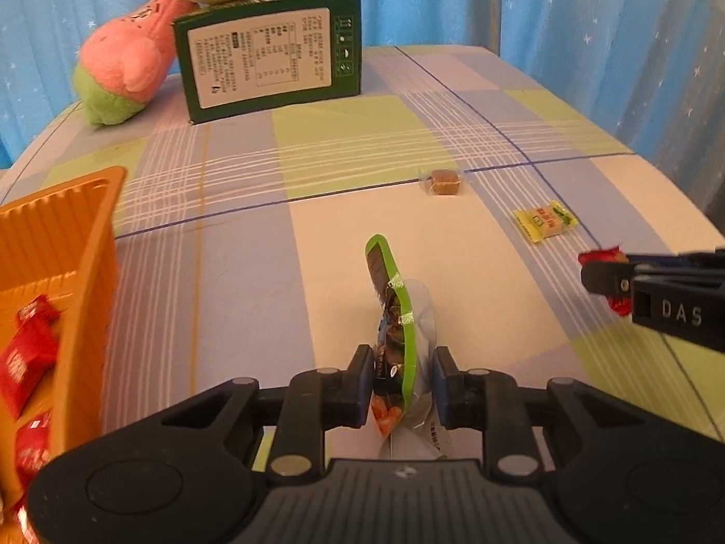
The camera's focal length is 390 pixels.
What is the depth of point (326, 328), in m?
0.22
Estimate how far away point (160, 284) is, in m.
0.23
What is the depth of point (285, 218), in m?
0.28
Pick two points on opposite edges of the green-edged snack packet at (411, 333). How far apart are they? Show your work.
True span ≈ 2.2 cm
Endpoints: (378, 335), (435, 333)
Span in pixels = sqrt((435 - 378)^2 + (335 - 333)^2) = 57 px
